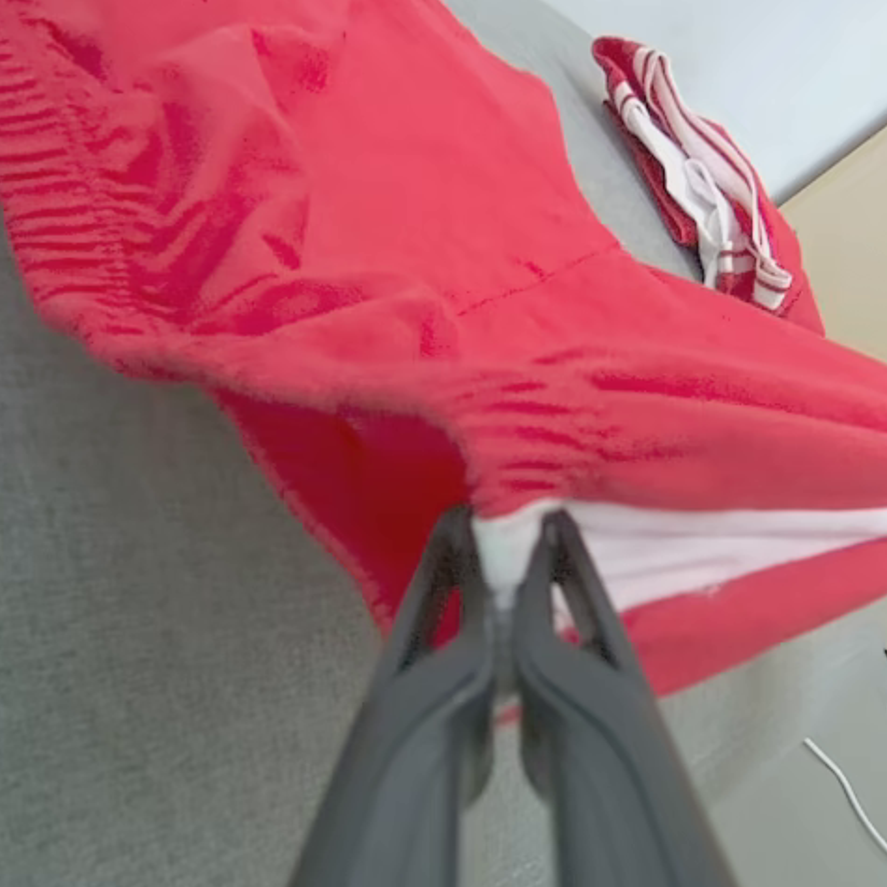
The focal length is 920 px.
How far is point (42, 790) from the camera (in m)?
0.144
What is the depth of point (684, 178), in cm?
48.8
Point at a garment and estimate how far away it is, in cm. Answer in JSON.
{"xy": [710, 191], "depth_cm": 48.5}
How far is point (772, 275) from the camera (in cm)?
45.4
